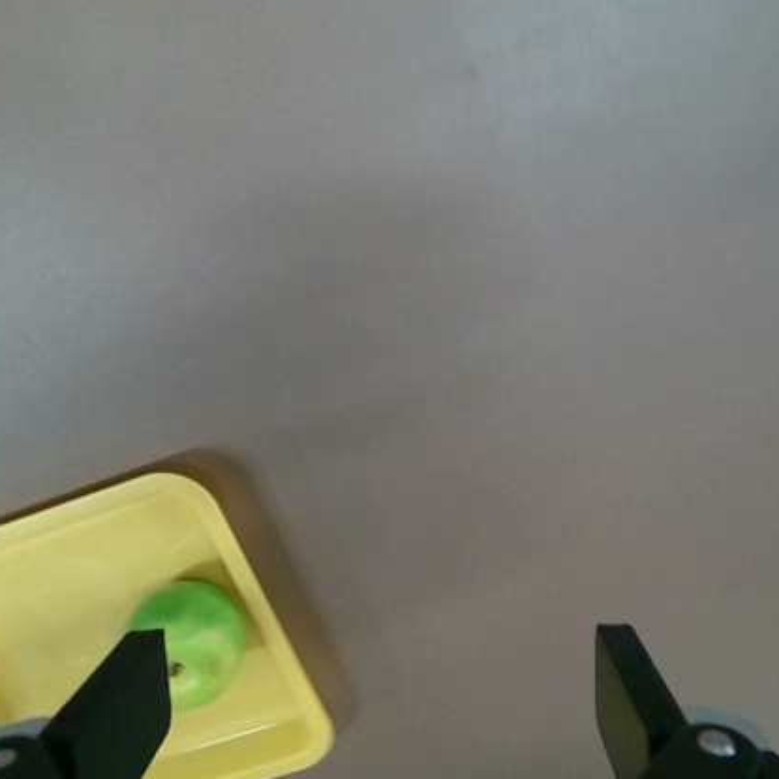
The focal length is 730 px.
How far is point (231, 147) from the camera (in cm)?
43.8
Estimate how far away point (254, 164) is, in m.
0.442
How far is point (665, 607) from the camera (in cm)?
54.3
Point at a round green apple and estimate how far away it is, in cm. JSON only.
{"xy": [198, 618], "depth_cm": 48.3}
